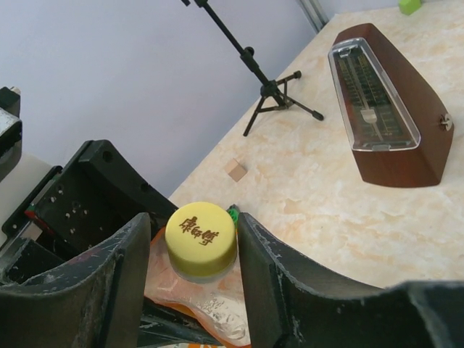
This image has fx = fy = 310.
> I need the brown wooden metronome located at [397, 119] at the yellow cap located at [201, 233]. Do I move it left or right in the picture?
left
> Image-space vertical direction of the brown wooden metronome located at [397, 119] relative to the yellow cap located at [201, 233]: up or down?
up
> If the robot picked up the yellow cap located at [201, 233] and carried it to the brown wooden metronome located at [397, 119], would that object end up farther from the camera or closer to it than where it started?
farther
